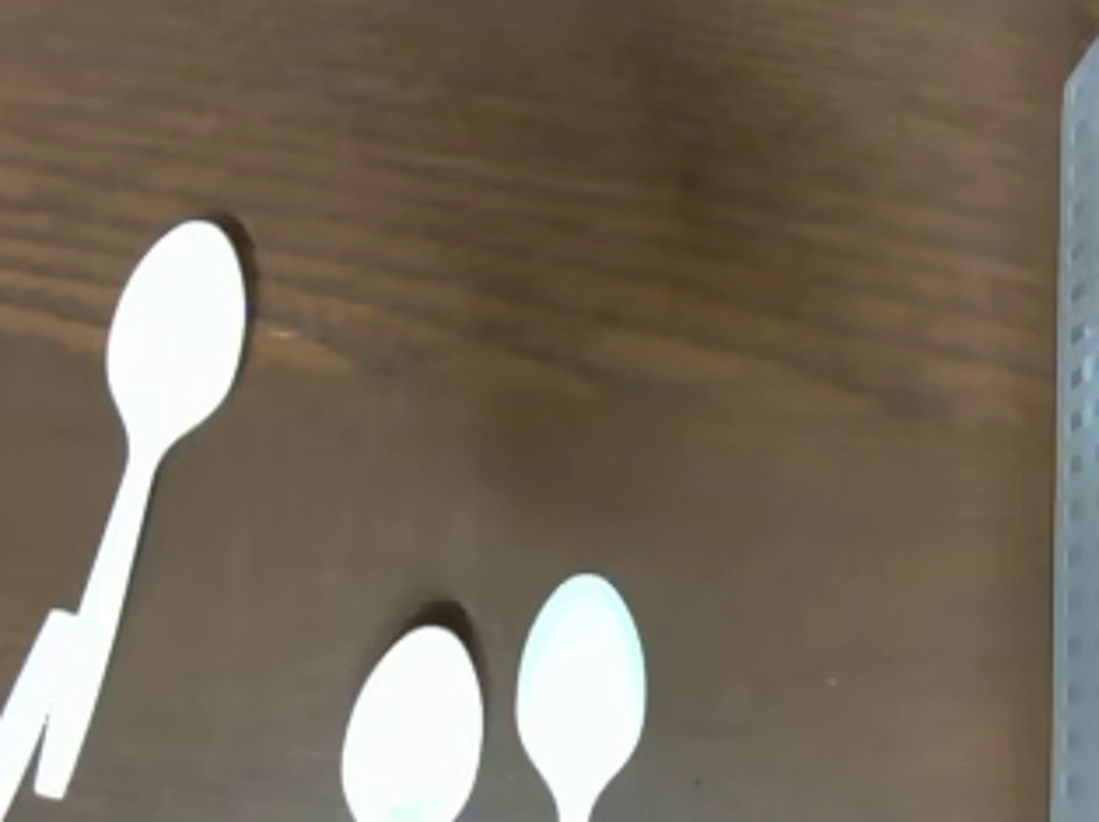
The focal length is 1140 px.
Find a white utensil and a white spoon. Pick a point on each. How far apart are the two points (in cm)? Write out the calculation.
White utensil: pixel (43, 669), depth ~ 32.4 cm
White spoon: pixel (183, 309), depth ~ 33.1 cm
Gap across the image ~ 11.1 cm
Depth gap = 33.1 - 32.4 = 0.7 cm
Total distance = sqrt(gap across the image**2 + depth gap**2) = sqrt(11.1**2 + 0.7**2) = 11.1 cm
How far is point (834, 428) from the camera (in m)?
0.35
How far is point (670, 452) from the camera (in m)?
0.35
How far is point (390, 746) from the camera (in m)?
0.32
